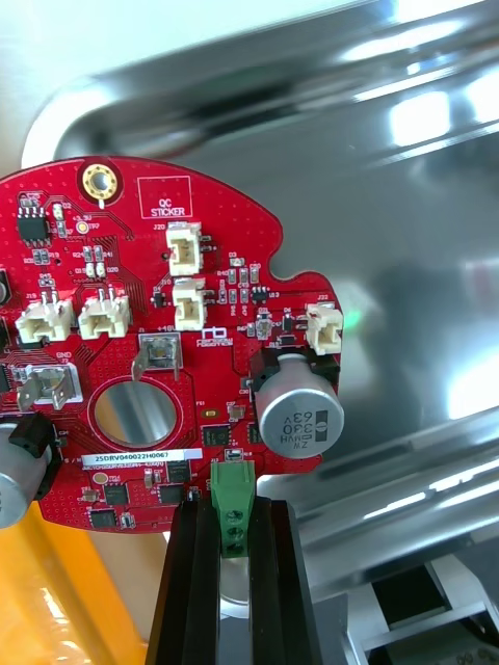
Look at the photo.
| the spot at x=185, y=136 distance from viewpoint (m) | 0.176 |
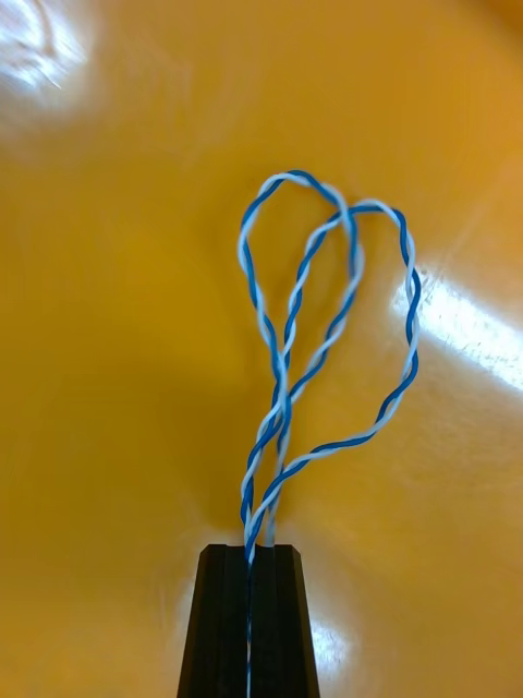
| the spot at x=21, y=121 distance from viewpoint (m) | 0.087 |
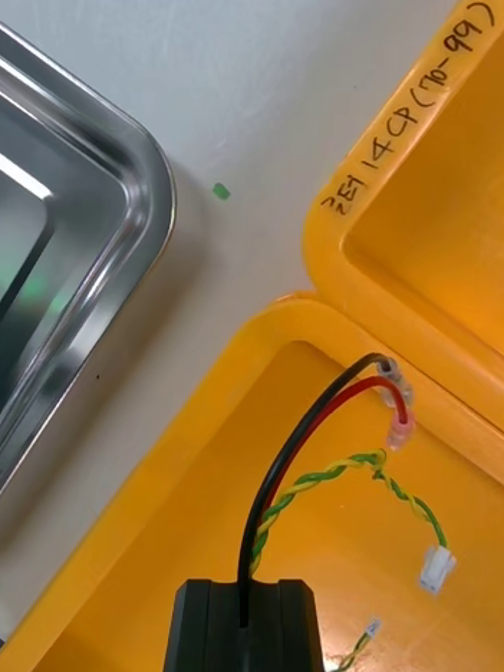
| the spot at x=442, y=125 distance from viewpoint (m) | 0.239 |
